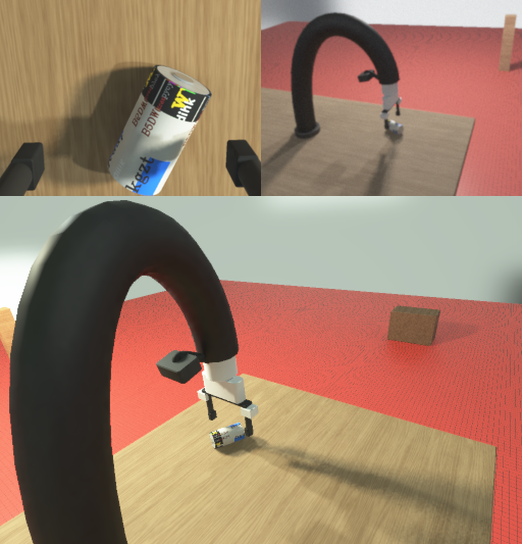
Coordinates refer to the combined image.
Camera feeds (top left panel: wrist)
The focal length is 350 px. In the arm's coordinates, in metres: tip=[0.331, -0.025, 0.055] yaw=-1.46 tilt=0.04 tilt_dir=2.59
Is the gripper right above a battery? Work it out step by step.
Battery: pixel (157, 130)
Where the gripper would land: (135, 140)
Error right in the picture ≈ 0.010 m
Error up in the picture ≈ 0.007 m
Picture right, in the arm's axes = (cos(yaw), sin(yaw)) = (cos(-1.46), sin(-1.46)) = (0.111, -0.994)
Picture up, in the arm's axes = (-sin(yaw), cos(yaw)) = (0.994, 0.111)
Move = error right · picture right + error up · picture up = 0.010 · (0.111, -0.994) + 0.007 · (0.994, 0.111) = (0.008, -0.009) m
New position = tip + move = (0.331, -0.025) + (0.008, -0.009) = (0.339, -0.034) m
Length of the move = √(0.008² + (-0.009)²) = 0.012 m
Lined up (within 0.02 m)? 0.012 < 0.02, so yes
